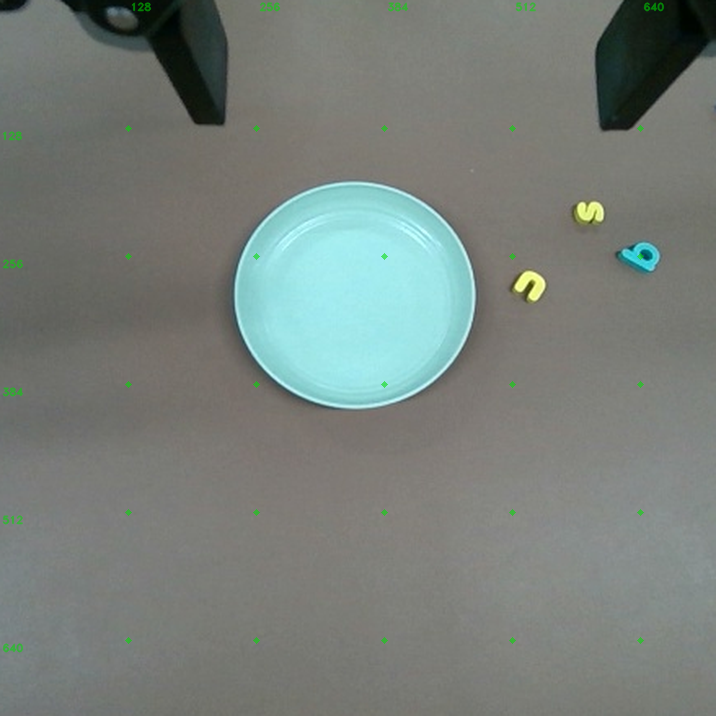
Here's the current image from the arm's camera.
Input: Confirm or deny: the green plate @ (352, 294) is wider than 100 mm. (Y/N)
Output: Y
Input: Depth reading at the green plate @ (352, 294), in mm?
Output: 541
